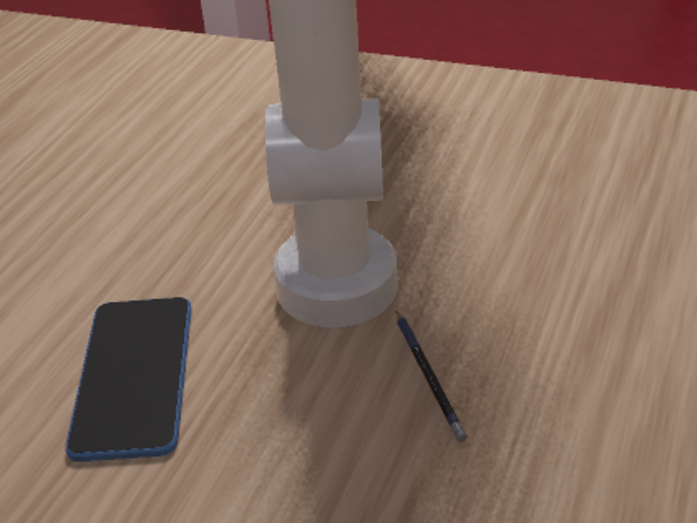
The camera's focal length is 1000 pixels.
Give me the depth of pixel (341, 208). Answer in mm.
Around 725mm
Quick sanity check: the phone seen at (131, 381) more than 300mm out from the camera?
Yes
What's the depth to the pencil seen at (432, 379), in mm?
Around 715mm
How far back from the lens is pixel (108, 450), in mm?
Around 676mm
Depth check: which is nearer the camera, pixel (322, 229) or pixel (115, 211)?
Pixel (322, 229)
